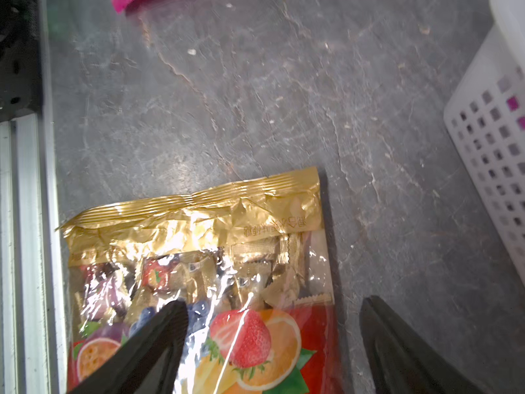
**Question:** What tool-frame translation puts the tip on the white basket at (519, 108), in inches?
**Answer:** 4.8 right, 2.9 up, 2.2 forward

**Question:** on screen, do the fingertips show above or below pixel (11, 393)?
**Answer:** above

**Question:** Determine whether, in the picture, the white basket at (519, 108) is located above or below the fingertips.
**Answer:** above

